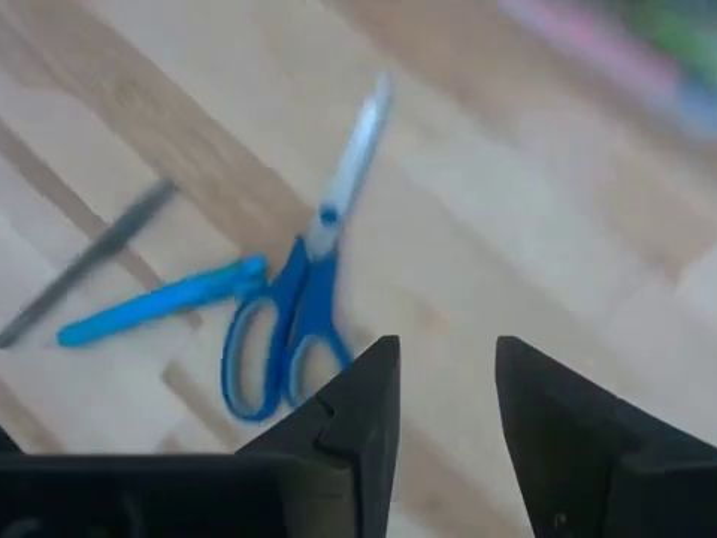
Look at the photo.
**Along the viewing direction, how far away is the spot at pixel (48, 516), in millimeters? Digits only.**
39

**depth of the spot at pixel (387, 396)
[millimeters] Digits only.**
79

**Say the depth of the spot at pixel (548, 275). [millimeters] Digits only.**
234

**Compute the depth of the spot at pixel (256, 356) in camera coordinates. [millimeters] Digits only.**
274

**I want to know how far the spot at pixel (292, 404) is from the camera. [millimeters] Digits only.**
259

**Estimate the distance between the camera and the spot at pixel (147, 35). [millimeters] Digits only.**
300

